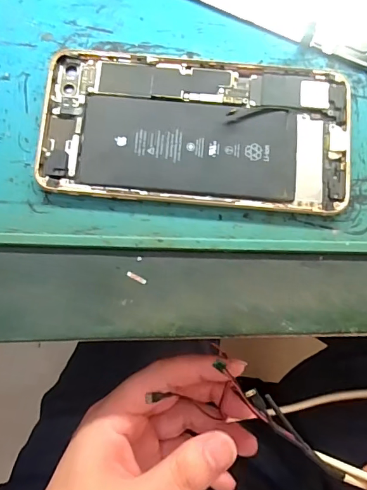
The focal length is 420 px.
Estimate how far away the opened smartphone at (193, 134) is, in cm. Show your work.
Edge pixels: (42, 120), (351, 146)
True size across the line of sight: about 16.0 cm
Size in the image = sqrt((351 - 42)^2 + (146 - 120)^2) = 310 px
Distance from the camera = focal length * true size / size in the image = 420 * 16.0 / 310 = 21.7 cm
